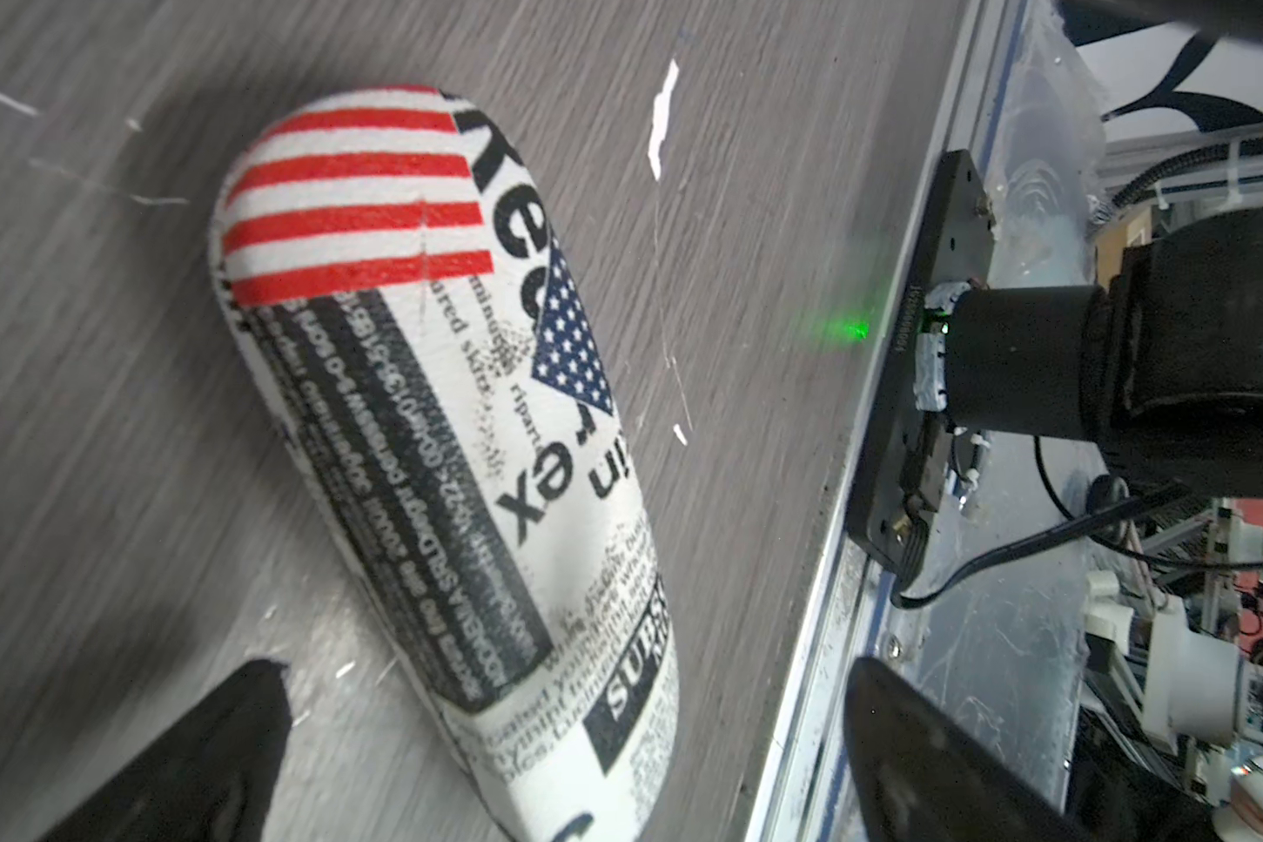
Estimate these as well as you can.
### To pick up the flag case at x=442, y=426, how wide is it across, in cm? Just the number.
5.6

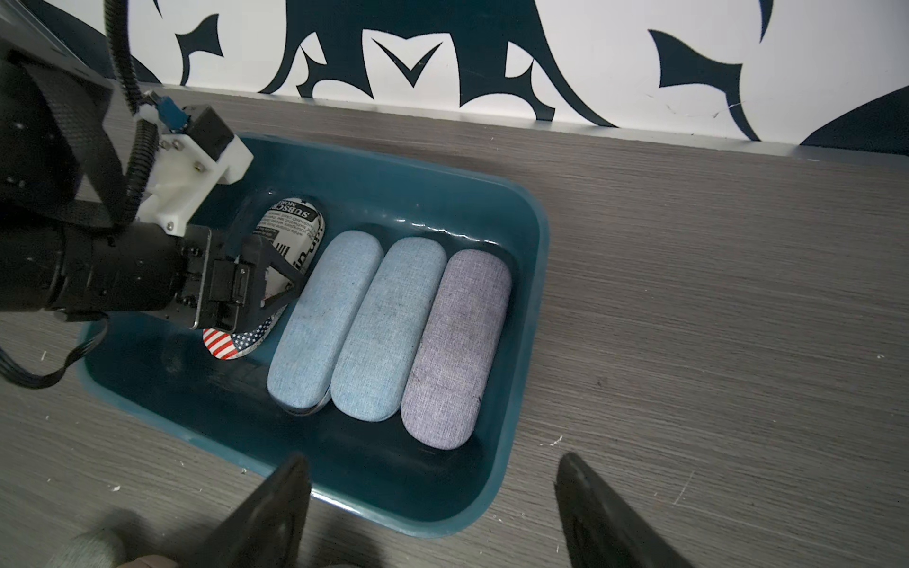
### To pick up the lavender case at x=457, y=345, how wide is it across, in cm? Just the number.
5.8

